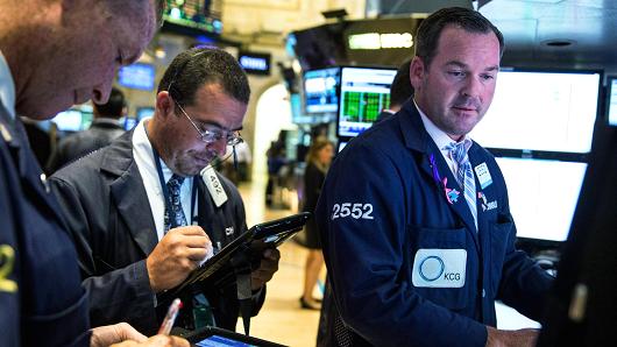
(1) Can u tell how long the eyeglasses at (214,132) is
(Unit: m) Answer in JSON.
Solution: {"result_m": 0.15}
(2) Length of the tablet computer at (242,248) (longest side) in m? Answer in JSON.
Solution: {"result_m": 0.31}
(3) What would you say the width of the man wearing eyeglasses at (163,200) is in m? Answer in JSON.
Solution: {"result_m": 0.45}
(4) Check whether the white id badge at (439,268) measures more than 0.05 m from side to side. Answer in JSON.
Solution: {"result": true}
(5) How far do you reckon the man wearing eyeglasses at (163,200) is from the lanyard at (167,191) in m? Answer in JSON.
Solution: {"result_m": 0.02}
